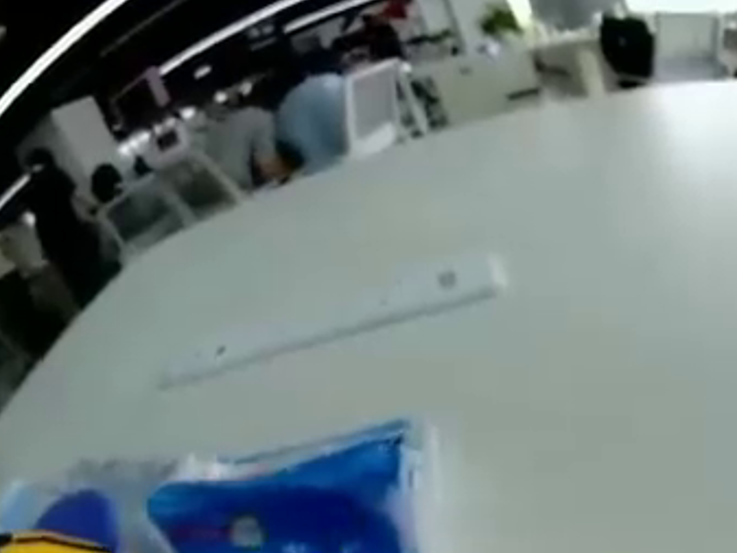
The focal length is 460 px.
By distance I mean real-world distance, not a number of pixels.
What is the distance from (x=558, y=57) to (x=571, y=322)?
4290 millimetres

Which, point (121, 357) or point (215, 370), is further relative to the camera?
point (121, 357)

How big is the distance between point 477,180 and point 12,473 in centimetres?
62.7

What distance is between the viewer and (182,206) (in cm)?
243.5

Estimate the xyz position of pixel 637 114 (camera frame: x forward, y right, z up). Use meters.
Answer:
(0.580, 0.389, 0.261)

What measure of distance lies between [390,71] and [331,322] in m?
2.046

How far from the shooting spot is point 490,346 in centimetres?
26.1

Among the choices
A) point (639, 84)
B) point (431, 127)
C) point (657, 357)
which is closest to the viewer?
point (657, 357)

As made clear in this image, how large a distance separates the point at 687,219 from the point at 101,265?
3.463 metres

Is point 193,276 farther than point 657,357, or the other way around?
point 193,276

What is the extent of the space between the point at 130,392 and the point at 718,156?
0.648 meters

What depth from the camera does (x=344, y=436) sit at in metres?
0.239

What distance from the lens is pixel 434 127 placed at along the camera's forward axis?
2.919 m

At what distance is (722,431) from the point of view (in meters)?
0.151

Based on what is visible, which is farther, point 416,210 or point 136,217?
point 136,217

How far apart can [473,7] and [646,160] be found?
16.602 ft

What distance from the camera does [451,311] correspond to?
30.8 cm

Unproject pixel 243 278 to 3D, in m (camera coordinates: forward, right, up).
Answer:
(0.524, -0.143, 0.000)

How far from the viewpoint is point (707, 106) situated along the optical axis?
0.549m

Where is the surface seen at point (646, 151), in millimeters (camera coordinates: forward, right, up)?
(445, 306, 156)

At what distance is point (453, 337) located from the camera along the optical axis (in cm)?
28.1

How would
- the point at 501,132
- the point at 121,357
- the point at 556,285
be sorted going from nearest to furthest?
1. the point at 556,285
2. the point at 121,357
3. the point at 501,132

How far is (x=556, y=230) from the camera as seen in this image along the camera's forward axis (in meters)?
0.354
